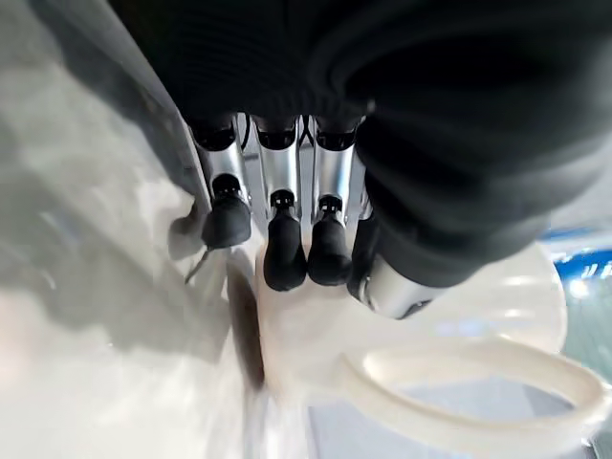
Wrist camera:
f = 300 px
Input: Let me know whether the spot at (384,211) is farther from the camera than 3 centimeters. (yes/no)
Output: Yes.
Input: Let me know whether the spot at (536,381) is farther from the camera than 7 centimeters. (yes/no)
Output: Yes.
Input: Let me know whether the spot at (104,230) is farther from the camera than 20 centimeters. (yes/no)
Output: No.
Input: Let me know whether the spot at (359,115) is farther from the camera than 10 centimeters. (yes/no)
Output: No.
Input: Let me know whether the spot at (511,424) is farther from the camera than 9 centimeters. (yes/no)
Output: Yes.
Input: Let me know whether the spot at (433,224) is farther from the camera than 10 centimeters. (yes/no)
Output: No.
